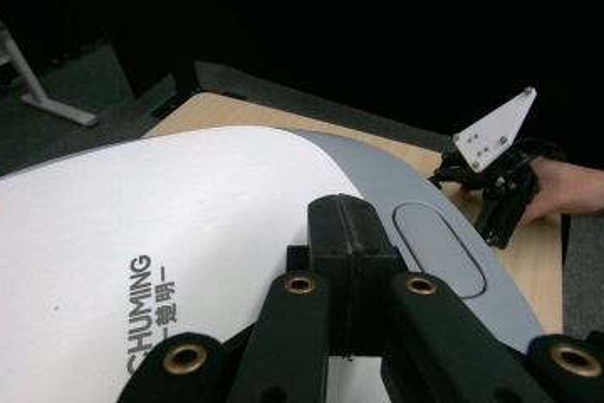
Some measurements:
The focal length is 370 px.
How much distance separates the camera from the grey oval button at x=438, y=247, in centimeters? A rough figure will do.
12
